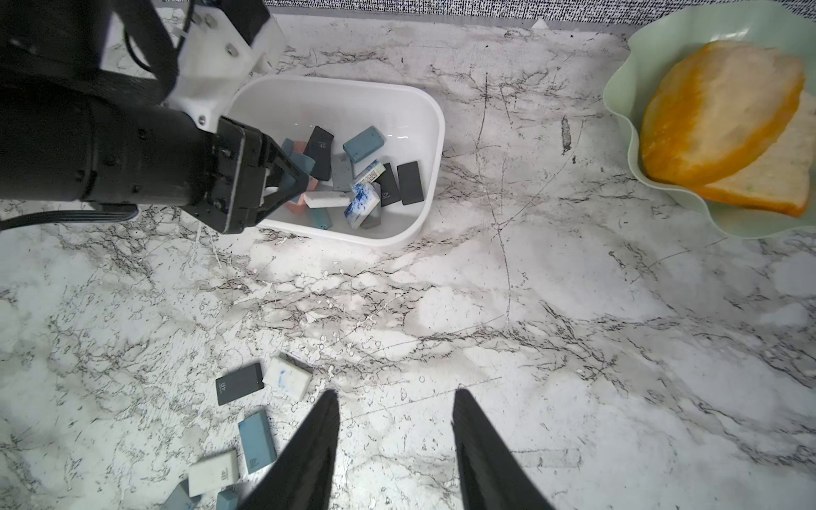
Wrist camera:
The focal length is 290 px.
> Suppose a check flags an error unless the black eraser located at 239,383 sits right of the gripper from the camera's view. Would the check pass?
no
> Which way, left or right, should the robot turn its wrist to bring the blue eraser located at 253,429 to the middle of the picture?
left
> Ranked by vertical place in the image, with rank 1 nearest the top edge, which of the black eraser located at 239,383 or the white eraser located at 213,473 has the higher-numbered rank?
the white eraser
